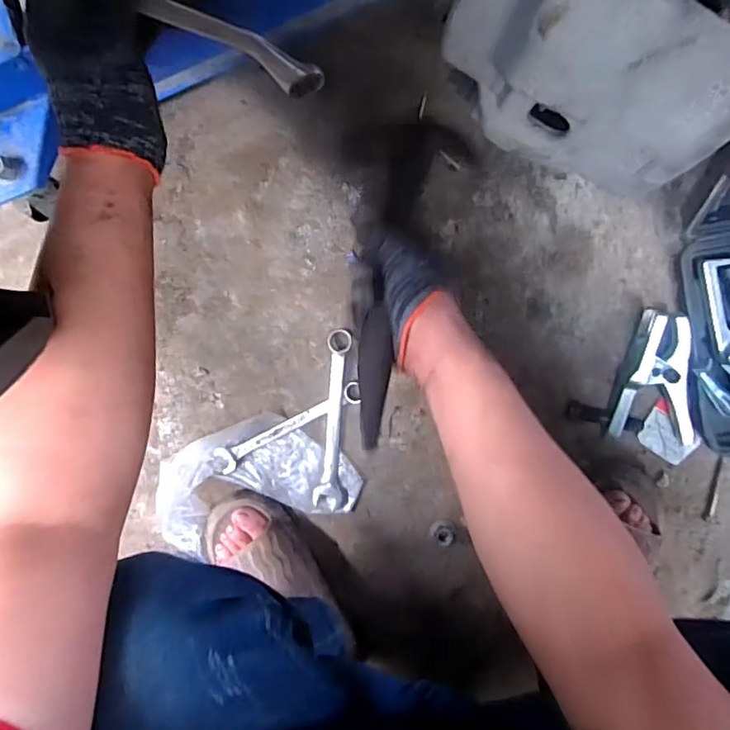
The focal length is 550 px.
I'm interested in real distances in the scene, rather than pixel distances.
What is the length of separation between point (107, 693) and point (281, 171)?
550 mm

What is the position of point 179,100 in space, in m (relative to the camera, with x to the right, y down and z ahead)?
(-0.227, -0.324, 0.672)

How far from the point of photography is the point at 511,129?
0.293 m

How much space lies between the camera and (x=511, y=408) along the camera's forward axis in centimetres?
40.0

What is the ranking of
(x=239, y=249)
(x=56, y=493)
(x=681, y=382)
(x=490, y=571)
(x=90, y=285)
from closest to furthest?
(x=56, y=493), (x=90, y=285), (x=490, y=571), (x=681, y=382), (x=239, y=249)

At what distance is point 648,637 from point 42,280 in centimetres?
42.2

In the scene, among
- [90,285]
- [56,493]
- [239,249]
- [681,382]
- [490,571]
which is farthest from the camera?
[239,249]

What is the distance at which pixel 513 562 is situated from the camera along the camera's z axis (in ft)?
1.226

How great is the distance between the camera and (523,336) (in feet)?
2.109

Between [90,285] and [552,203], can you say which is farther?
[552,203]

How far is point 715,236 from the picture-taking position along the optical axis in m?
0.579

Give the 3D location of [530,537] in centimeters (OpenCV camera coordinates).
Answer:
(11.1, 11.6, 36.8)

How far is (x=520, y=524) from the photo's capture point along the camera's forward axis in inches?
14.71

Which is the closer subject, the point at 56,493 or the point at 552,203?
the point at 56,493

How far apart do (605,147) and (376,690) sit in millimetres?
439

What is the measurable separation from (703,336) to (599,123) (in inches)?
16.76

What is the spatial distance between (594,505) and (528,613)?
3.37 inches

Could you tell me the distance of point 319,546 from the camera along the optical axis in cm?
70.3

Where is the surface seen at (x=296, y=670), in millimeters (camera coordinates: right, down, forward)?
(-45, 204, 366)

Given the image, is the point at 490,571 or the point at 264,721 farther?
the point at 490,571

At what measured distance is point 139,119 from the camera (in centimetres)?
35.1

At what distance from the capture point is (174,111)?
67.5 centimetres

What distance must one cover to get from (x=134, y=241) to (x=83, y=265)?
0.038 meters
